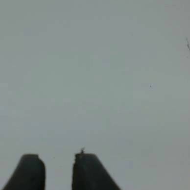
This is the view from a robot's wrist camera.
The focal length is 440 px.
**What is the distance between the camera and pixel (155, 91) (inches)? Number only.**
13.0

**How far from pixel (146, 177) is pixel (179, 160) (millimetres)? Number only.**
25

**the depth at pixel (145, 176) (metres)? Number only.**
0.280

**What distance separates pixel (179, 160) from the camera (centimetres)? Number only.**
28.7

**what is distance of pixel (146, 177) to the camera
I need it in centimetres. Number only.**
28.0

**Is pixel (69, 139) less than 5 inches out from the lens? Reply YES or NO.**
NO

